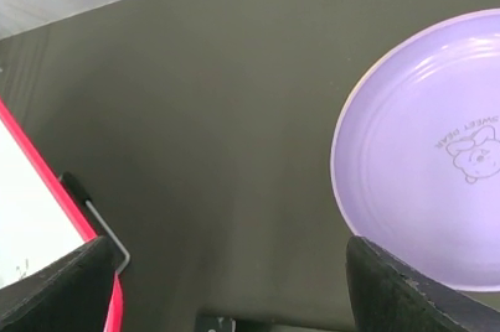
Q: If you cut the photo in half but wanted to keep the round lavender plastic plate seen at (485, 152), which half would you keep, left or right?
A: right
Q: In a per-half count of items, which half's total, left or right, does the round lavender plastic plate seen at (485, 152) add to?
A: right
